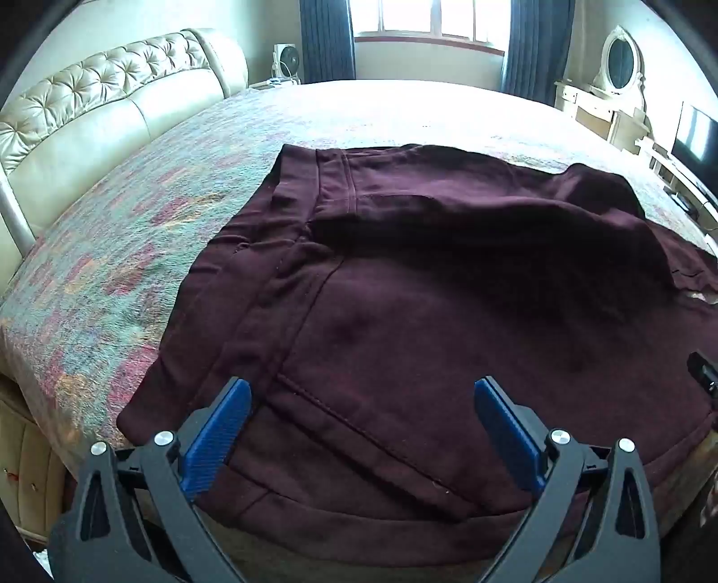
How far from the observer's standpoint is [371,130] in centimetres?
36.2

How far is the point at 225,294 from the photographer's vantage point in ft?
0.523

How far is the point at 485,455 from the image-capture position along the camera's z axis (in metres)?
0.102

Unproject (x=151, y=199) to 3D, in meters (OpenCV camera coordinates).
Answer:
(-0.302, -0.146, 0.289)

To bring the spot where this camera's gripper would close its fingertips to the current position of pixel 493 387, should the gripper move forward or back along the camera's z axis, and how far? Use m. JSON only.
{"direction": "back", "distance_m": 0.038}

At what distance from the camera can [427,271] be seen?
6.72 inches

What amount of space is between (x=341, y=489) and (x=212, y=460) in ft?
0.190

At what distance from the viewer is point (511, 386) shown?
124mm

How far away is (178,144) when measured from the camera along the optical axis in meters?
0.495

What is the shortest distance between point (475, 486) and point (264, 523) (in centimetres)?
9.5

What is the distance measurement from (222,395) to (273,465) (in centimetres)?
4.3

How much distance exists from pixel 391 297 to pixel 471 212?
86mm

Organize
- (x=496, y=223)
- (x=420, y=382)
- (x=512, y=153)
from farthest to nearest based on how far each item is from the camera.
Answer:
1. (x=512, y=153)
2. (x=496, y=223)
3. (x=420, y=382)

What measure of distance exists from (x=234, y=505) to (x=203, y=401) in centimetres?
5.6

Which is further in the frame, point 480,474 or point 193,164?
point 193,164

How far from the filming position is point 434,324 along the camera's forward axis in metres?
0.148

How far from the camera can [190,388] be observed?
0.123 meters

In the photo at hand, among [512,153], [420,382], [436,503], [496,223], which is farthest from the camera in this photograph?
[512,153]

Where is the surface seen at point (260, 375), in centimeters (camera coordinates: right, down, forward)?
(-5.1, 3.8, 13.0)

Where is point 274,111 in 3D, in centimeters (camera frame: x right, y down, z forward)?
(-22.0, -47.9, 54.9)

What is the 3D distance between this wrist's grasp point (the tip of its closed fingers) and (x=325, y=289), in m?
0.058

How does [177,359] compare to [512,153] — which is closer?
[177,359]

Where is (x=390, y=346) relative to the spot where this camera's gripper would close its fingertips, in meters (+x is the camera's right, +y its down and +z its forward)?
(0.015, -0.011, 0.010)

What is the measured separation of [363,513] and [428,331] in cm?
9.8

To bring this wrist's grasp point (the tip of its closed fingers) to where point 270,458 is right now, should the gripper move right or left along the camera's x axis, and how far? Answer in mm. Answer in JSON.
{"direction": "left", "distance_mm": 41}

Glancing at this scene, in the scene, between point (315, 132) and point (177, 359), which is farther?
point (315, 132)

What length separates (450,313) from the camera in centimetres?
15.2
